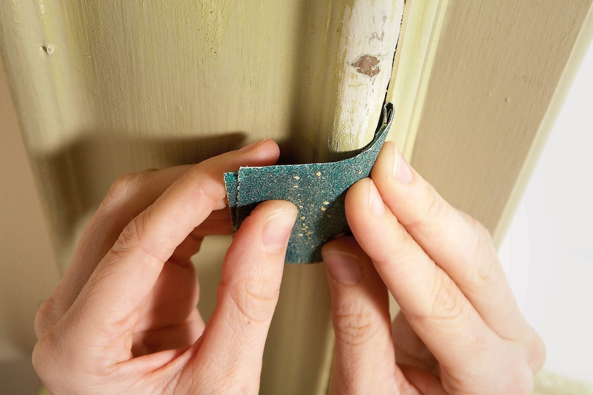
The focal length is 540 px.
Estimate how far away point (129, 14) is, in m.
0.17
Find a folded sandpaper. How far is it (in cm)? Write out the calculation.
Pixel: (306, 194)
Opposite edges: (232, 225), (384, 141)
Span in pixels = sqrt((384 - 232)**2 + (225 - 141)**2) = 174 px
True span ~ 5.8 cm
Distance from the camera = focal length * true span / span in pixels = 540 * 5.8 / 174 = 18.0 cm
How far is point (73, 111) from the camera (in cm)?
20.2
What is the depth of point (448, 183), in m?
0.23
